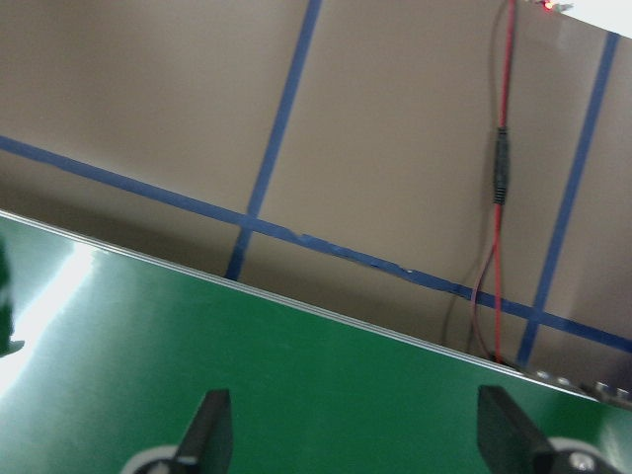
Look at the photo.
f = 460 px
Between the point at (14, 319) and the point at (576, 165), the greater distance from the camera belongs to the point at (576, 165).
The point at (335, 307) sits 355 mm from the camera.
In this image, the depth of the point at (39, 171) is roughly 347 mm.
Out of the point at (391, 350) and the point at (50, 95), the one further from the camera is the point at (50, 95).
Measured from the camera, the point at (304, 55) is 356 mm away.
